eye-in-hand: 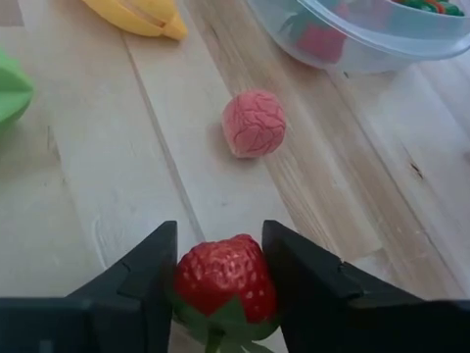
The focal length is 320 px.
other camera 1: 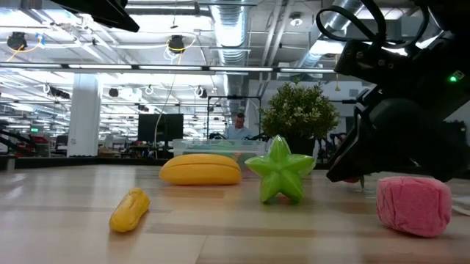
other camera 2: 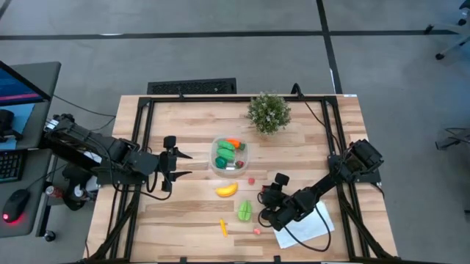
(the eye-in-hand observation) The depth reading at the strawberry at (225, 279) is 0.085m.
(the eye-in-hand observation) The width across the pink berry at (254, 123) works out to 0.026m.
